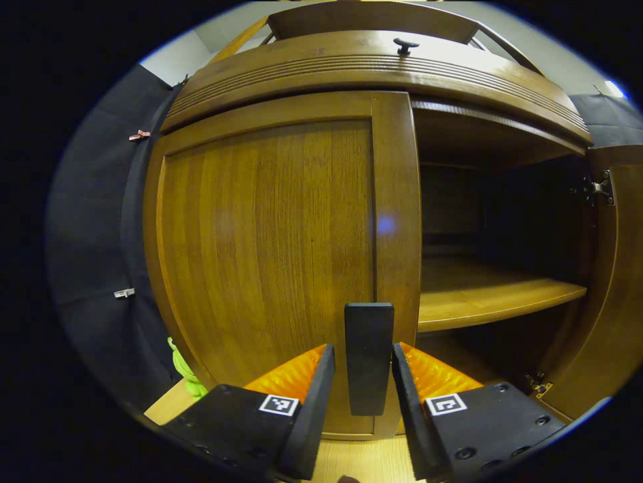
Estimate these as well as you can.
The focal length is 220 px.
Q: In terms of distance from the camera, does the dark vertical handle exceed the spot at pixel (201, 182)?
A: no
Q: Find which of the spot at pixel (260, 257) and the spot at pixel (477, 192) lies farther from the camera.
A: the spot at pixel (477, 192)
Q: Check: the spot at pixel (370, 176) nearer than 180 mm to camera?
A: yes
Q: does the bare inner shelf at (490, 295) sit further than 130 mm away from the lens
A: yes
